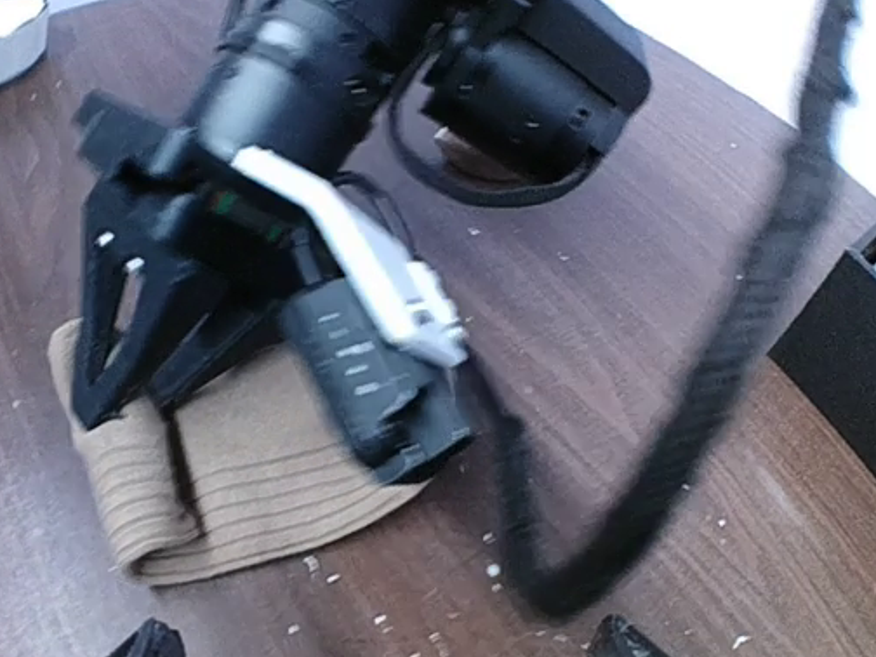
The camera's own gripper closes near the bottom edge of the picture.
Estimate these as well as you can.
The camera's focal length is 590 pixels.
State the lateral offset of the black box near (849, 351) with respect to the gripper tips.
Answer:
Right: 8.6 inches.
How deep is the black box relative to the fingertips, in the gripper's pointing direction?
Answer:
About 5.1 inches.
